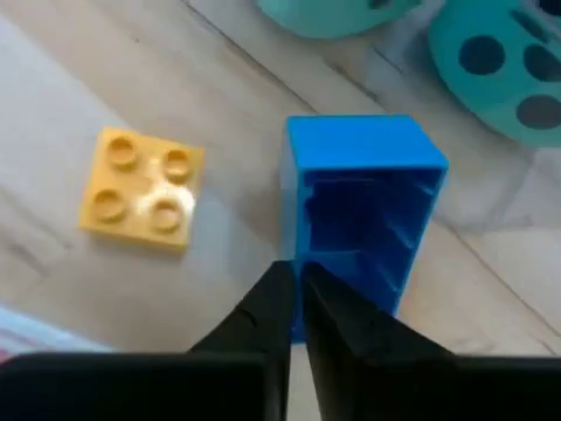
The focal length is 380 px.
Find how much deeper the point at x=513, y=262 is than the flat yellow brick located at x=143, y=187 in this image. Report lengths in cm.
=> 5.8 cm
I'm wondering how far the blue brick located at x=362, y=193 is from the point at x=436, y=232. Report lengths in cm.
=> 5.1 cm
The blue brick located at x=362, y=193 — depth? Report lengths in cm.
=> 12.7 cm
Depth difference? the point at x=436, y=232 vs. the point at x=221, y=292. Report lengths in cm.
=> 3.0 cm
please estimate depth for the point at x=52, y=179
Report lengths in cm.
=> 12.1 cm
Compare the depth of the point at x=539, y=263 and the point at x=261, y=274. Which is farther?
=> the point at x=539, y=263
What's the depth to the point at x=1, y=69? Report lengths in cm.
=> 12.4 cm
Estimate the distance that separates the flat yellow brick located at x=143, y=187 and the point at x=513, y=262. Report lengths in cm.
=> 15.4 cm
